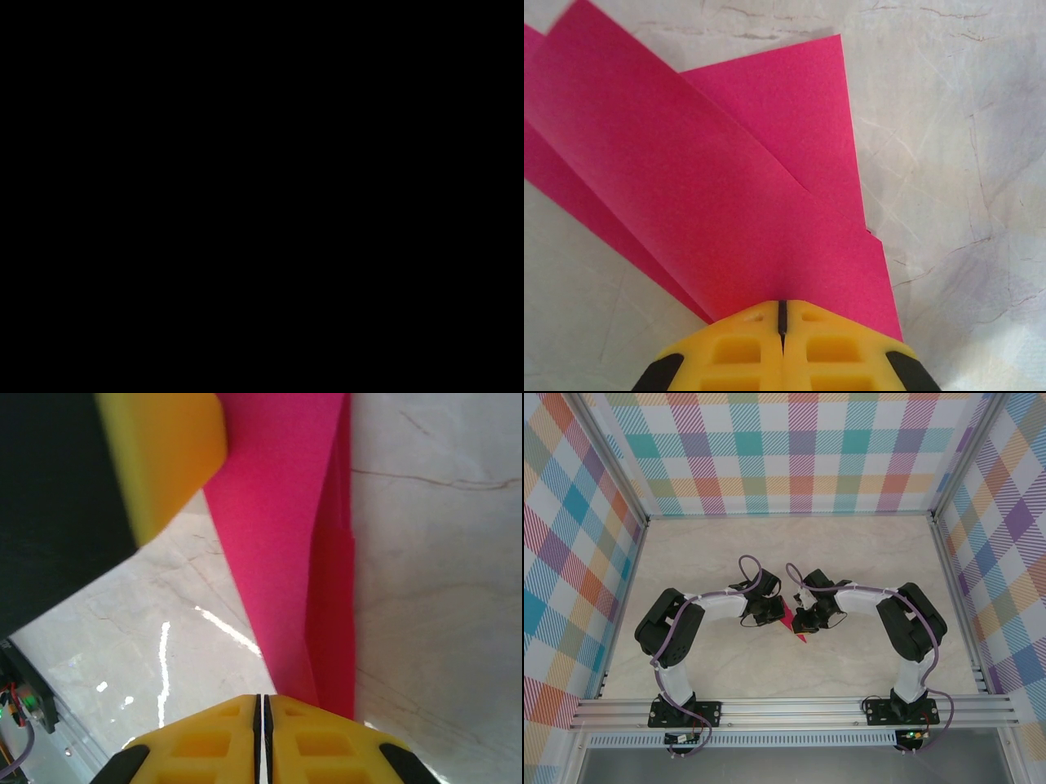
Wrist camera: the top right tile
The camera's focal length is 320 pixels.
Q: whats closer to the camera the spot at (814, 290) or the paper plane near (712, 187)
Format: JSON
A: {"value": "paper plane near (712, 187)"}
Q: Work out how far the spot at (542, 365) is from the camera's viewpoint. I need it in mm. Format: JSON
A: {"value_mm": 68}
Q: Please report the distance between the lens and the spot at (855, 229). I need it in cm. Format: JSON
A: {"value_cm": 9.7}
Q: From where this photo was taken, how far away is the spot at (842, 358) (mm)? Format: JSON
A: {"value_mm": 72}
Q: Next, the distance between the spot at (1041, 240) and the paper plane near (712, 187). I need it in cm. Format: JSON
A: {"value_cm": 17.1}
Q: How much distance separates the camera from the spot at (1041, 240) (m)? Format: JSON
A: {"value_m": 0.159}
